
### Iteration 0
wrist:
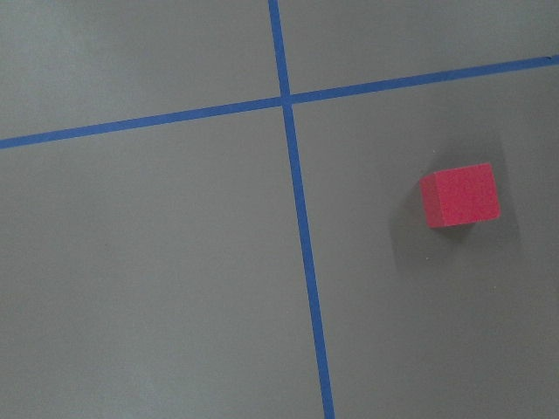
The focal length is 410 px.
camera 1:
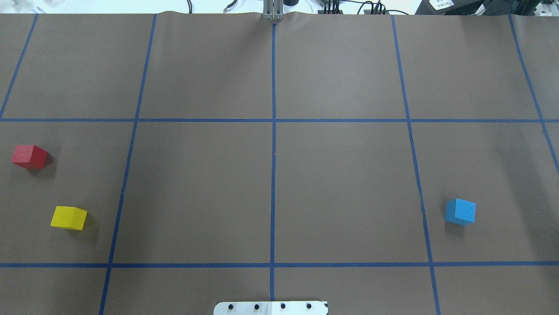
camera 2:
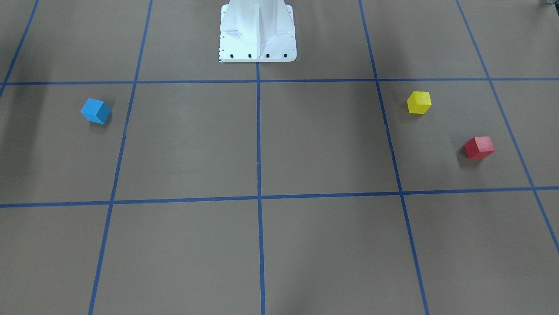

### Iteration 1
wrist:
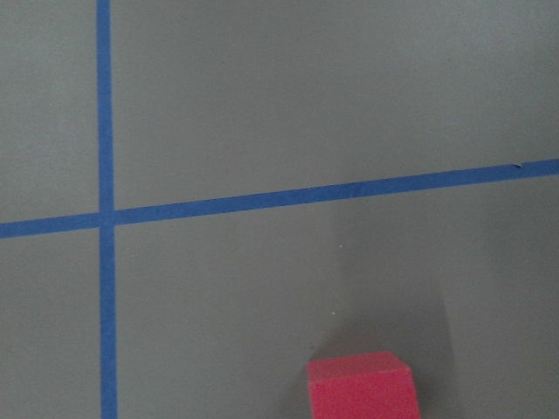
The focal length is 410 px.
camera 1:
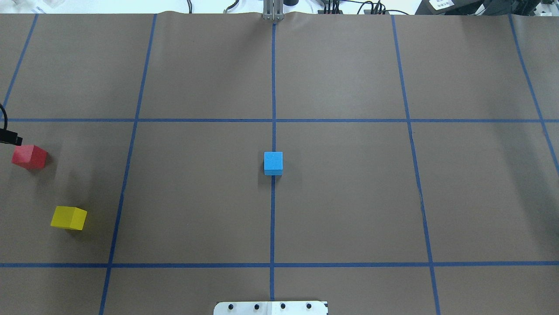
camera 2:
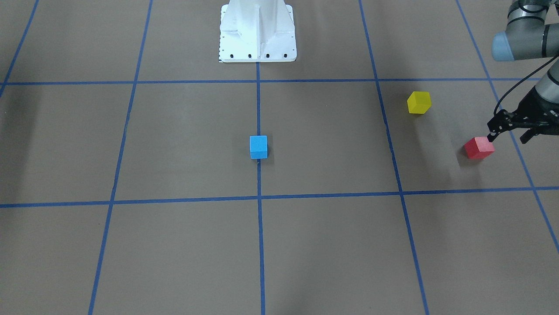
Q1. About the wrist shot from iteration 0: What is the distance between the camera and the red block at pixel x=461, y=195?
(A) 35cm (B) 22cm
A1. A

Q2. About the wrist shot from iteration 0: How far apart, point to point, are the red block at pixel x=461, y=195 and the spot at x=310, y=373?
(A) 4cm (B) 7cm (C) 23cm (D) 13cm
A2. C

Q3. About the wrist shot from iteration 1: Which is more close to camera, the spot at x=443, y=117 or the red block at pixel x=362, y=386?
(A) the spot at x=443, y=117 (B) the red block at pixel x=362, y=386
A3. B

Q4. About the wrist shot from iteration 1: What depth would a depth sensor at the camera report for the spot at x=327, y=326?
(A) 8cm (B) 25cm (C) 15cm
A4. B

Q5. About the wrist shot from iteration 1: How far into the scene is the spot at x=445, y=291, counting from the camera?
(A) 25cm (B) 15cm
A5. A

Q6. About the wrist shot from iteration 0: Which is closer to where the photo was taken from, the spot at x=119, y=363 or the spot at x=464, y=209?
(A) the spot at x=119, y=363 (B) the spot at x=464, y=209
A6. B

